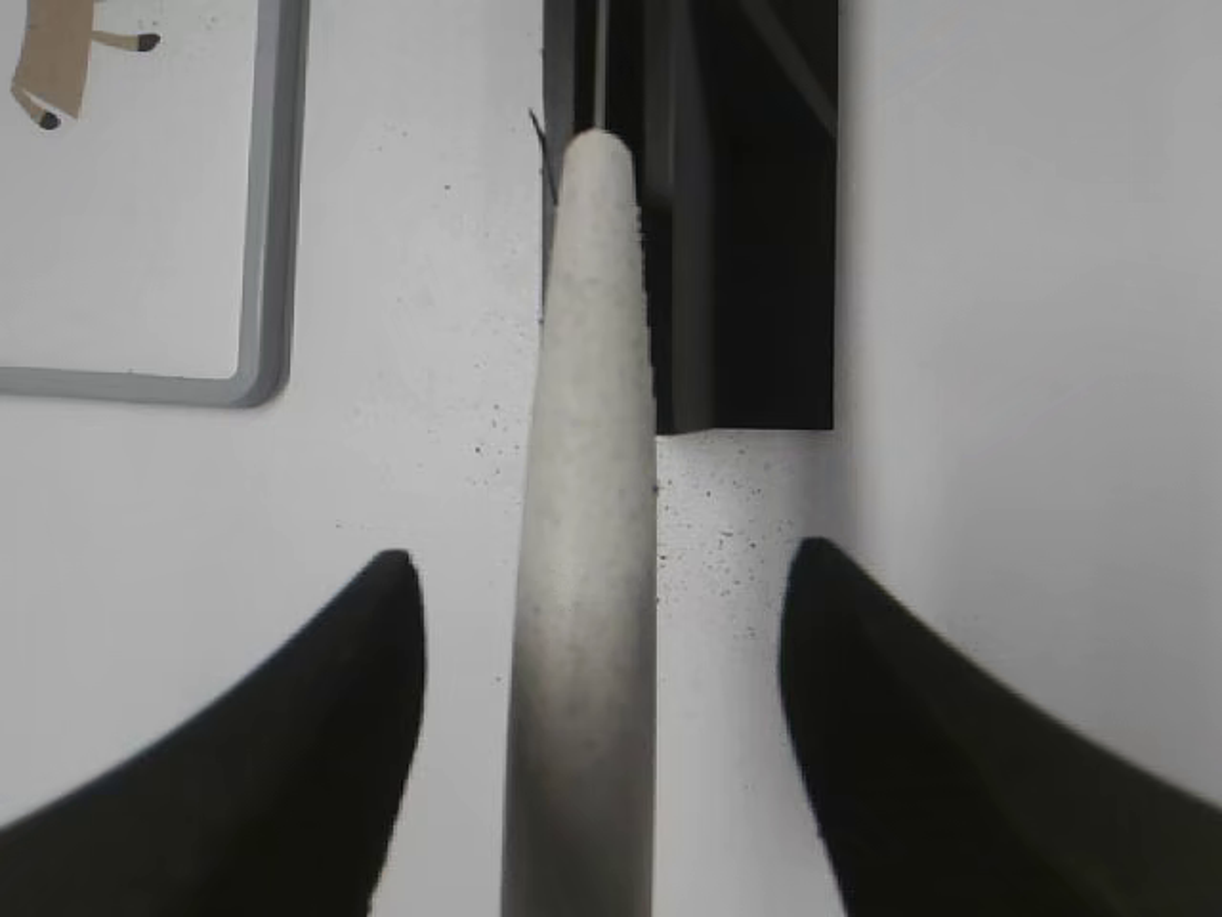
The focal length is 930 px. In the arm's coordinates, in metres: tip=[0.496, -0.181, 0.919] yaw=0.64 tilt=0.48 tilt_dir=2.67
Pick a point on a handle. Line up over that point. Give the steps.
Handle: at (589, 480)
Where the gripper would land: (605, 619)
Gap right in the image ≈ 0.000 m
Gap up in the image ≈ 0.018 m
Image right, in the arm's axes = (cos(yaw), sin(yaw)) = (cos(0.64), sin(0.64)) = (0.802, 0.597)
Image up, in the arm's axes = (-sin(yaw), cos(yaw)) = (-0.597, 0.802)
Move = gap right · image right + gap up · image up = 0.000 · (0.802, 0.597) + 0.018 · (-0.597, 0.802) = (-0.011, 0.014) m
New position = tip + move = (0.496, -0.181) + (-0.011, 0.014) = (0.485, -0.167) m
Distance to move = √((-0.011)² + 0.014²) = 0.018 m
Lined up before moving (within 0.02 m)? 0.018 < 0.02, so yes
